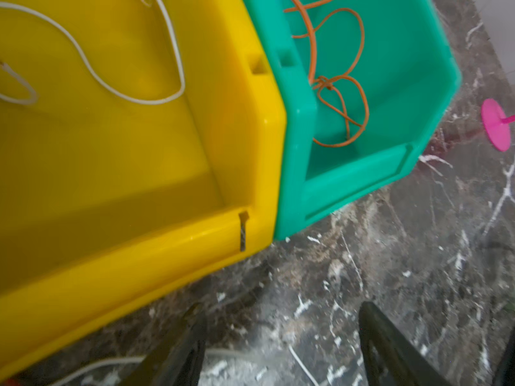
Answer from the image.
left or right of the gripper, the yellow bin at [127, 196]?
Left.
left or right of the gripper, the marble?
Right.
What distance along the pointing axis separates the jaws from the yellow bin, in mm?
35 mm.
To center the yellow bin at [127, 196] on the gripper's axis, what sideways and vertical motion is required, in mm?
79 mm left, 37 mm up.
